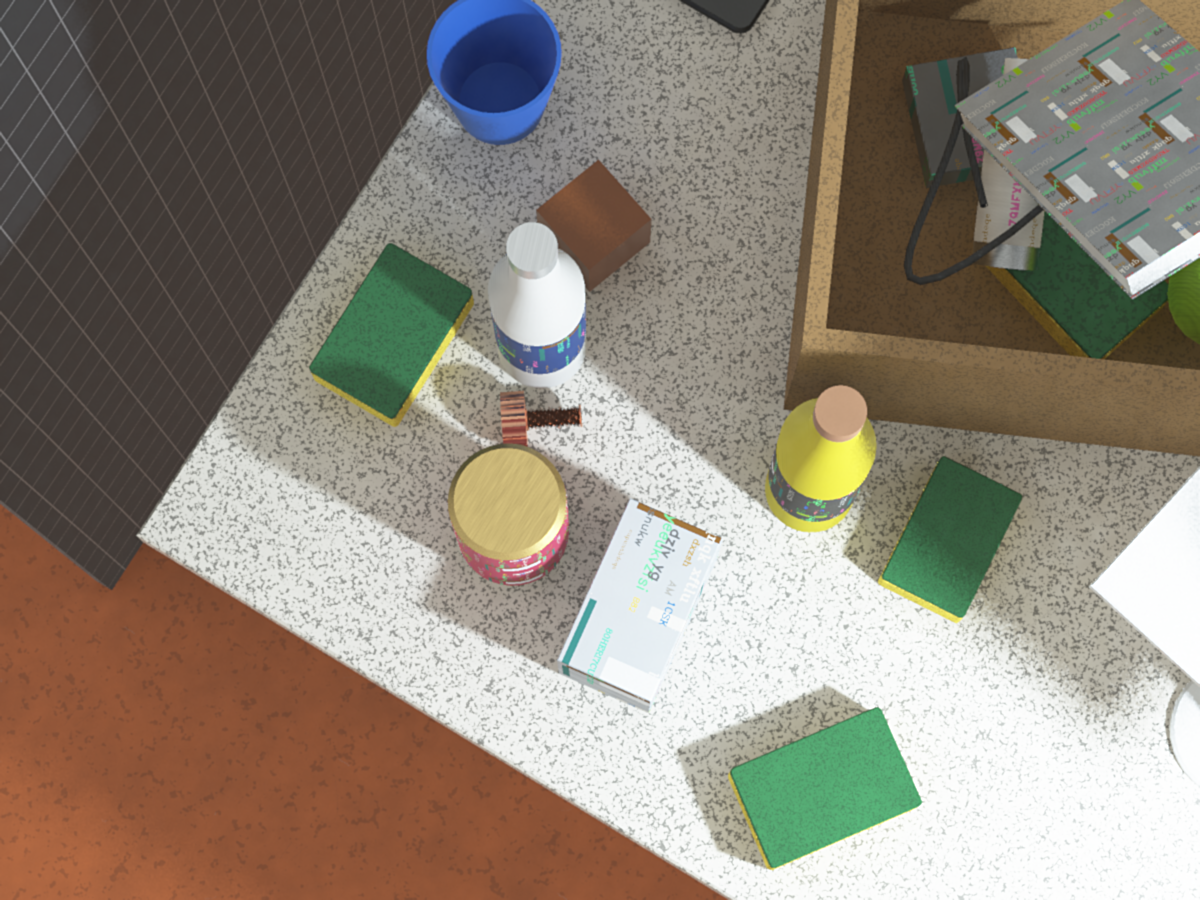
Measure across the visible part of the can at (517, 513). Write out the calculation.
True size: about 7.3 cm
Edges: (450, 519), (567, 509)
Apparent size = sqrt((567 - 450)^2 + (519 - 509)^2) = 117 px
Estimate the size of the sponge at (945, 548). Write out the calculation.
True size: about 9.5 cm
Edges: (918, 604), (982, 475)
Apparent size = sqrt((982 - 918)^2 + (604 - 475)^2) = 144 px
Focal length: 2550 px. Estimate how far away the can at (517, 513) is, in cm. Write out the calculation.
Depth = focal length * true size / apparent size = 2550 * 7.3 / 117 = 159.1 cm
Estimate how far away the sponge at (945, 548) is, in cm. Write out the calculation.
Depth = focal length * true size / apparent size = 2550 * 9.5 / 144 = 168.2 cm
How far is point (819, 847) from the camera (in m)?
1.61
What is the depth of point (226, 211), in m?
2.29
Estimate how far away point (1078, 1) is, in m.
1.70
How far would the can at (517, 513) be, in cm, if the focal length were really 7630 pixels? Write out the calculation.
Depth = focal length * true size / apparent size = 7630 * 7.3 / 117 = 476.1 cm
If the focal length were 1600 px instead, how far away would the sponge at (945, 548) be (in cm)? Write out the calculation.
Depth = focal length * true size / apparent size = 1600 * 9.5 / 144 = 105.6 cm
